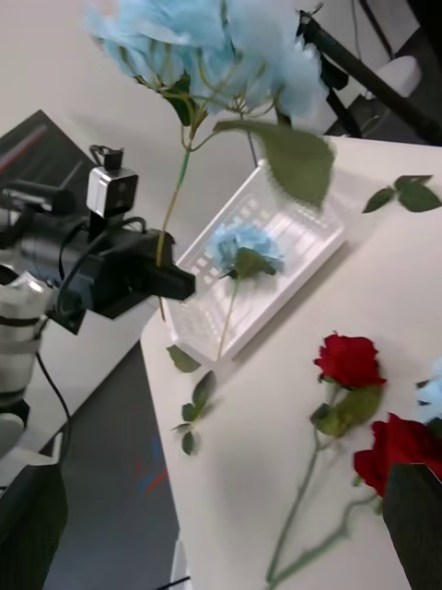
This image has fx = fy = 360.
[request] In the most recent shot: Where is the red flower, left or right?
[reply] right
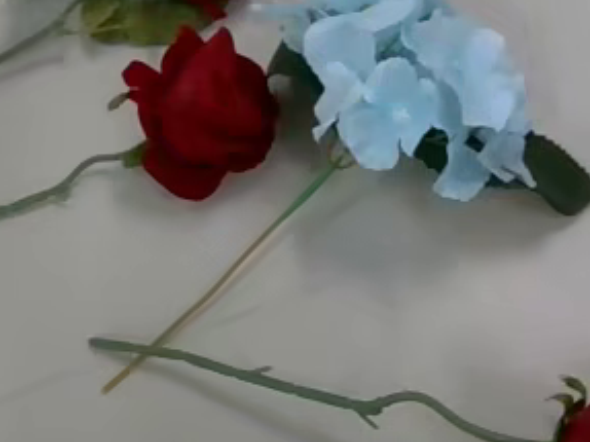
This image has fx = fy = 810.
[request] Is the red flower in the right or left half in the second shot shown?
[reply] left
